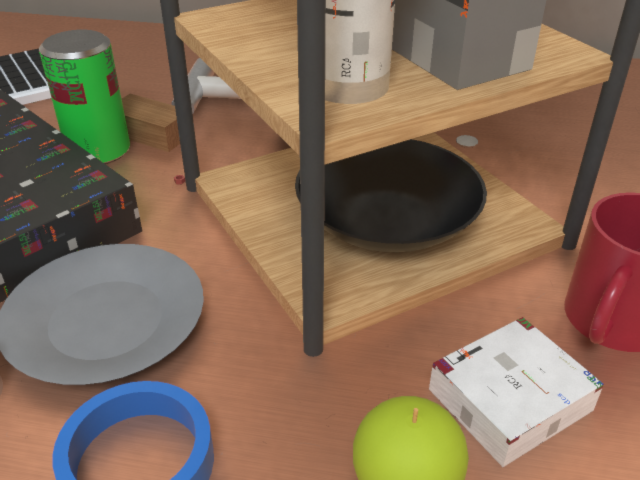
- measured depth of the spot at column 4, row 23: 102.2 cm
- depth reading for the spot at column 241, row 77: 48.0 cm
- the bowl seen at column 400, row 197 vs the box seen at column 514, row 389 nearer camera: the box
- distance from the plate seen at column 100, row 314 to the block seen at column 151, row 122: 26.1 cm
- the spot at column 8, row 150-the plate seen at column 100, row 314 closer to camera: the plate seen at column 100, row 314
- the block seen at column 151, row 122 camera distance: 72.4 cm
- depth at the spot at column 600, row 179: 69.5 cm
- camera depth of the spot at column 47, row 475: 43.0 cm
